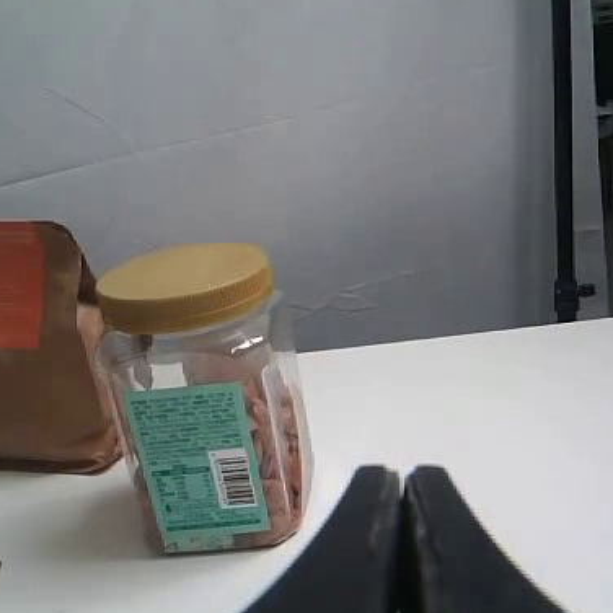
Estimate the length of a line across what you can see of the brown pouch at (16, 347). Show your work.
Real size ≈ 18.4 cm
Endpoints: (0, 222), (33, 469)
Size in the image = √((33 - 0)² + (469 - 222)²) = 249 px
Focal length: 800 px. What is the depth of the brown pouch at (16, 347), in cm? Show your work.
Depth = focal length · real size / size in the image = 800 · 18.4 / 249 = 59.1 cm
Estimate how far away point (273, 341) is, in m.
0.455
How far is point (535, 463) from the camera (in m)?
0.520
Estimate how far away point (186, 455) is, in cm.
44.9
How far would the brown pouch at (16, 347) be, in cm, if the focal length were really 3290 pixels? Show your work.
Depth = focal length · real size / size in the image = 3290 · 18.4 / 249 = 243.1 cm
